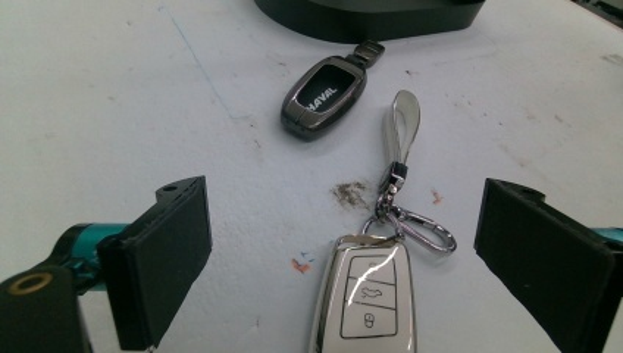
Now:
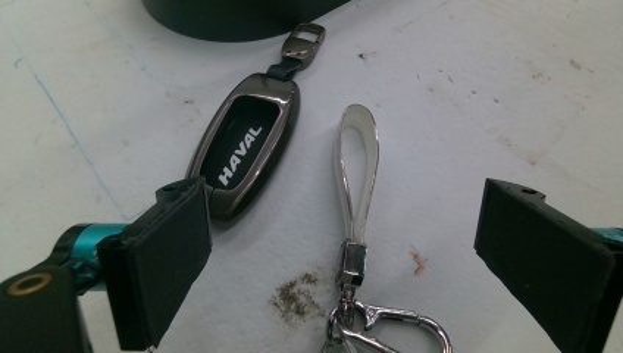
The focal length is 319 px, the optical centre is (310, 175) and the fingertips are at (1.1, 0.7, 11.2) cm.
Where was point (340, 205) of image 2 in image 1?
[386, 151]
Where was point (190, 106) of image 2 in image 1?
[283, 67]
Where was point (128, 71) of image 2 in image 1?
[239, 34]
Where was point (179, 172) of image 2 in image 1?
[273, 103]
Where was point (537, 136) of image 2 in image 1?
[526, 151]
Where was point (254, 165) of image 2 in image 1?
[333, 105]
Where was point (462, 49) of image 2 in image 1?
[479, 88]
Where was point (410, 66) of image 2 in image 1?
[442, 88]
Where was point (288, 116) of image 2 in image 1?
[357, 88]
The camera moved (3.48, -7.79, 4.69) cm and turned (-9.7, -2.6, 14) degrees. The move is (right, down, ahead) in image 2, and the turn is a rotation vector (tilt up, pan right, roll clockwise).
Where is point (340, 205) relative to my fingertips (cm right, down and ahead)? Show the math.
In image 1: (386, 151)
Lens distortion: small
Without the rotation = (386, 151) rotated by (9.7, 2.6, -14) degrees = (389, 75)
Shift in y = 75 - 205 = -130 px
Pixels from centre = 75 - 175 = -100 px
Depth = (focal length · move down - pixels from centre · move ahead) / shift = (319 · (-7.79) - (-100) · 4.69) / (-130) = (-2485.01 - (-469)) / (-130) = -2016.01 / (-130) = 15.5 cm
Right of the camera = (x - centre x) · depth / focal length = (340 - 310) · 15.5 / 319 = 1.5 cm
Down from the camera = (y - centre y) · depth / focal length = (205 - 175) · 15.5 / 319 = 1.5 cm
From the fingertips = (right, down, depth) - fingertips = (1.5, 1.5, 15.5) - (1.1, 0.7, 11.2) = (0.4, 0.8, 4.3) cm
Between the fingers? no
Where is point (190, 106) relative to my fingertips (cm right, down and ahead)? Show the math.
In image 1: (283, 67)
Lens distortion: small
Without the rotation = (283, 67) rotated by (9.7, 2.6, -14) degrees = (262, 13)
Shift in y = 13 - 106 = -93 px
Pixels from centre = 13 - 175 = -162 px
Depth = (focal length · move down - pixels from centre · move ahead) / shift = (319 · (-7.79) - (-162) · 4.69) / (-93) = (-2485.01 - (-759.78)) / (-93) = -1725.23 / (-93) = 18.6 cm
Right of the camera = (x - centre x) · depth / focal length = (190 - 310) · 18.6 / 319 = -7.0 cm
Down from the camera = (y - centre y) · depth / focal length = (106 - 175) · 18.6 / 319 = -4.0 cm
From the fingertips = (right, down, depth) - fingertips = (-7.0, -4.0, 18.6) - (1.1, 0.7, 11.2) = (-8.1, -4.7, 7.4) cm
Between the fingers? no
